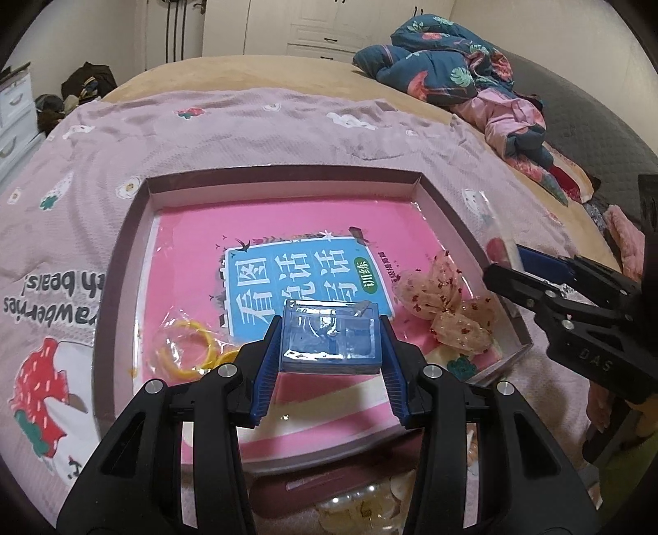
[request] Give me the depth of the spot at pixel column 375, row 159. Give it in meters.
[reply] ~0.342 meters
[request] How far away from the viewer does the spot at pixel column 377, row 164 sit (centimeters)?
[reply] ~33.3 centimeters
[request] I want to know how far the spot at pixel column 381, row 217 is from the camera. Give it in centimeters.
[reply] ~26.5 centimeters
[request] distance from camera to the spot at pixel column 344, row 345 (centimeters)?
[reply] ~9.7 centimeters
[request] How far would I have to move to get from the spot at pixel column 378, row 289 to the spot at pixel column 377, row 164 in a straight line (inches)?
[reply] ~8.2 inches
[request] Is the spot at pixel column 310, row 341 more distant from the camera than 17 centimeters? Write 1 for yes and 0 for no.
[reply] 0
